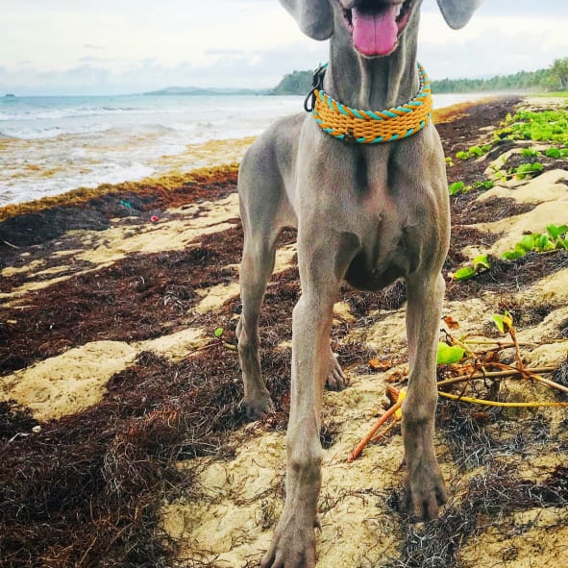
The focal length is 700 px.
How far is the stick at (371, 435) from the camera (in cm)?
75.9
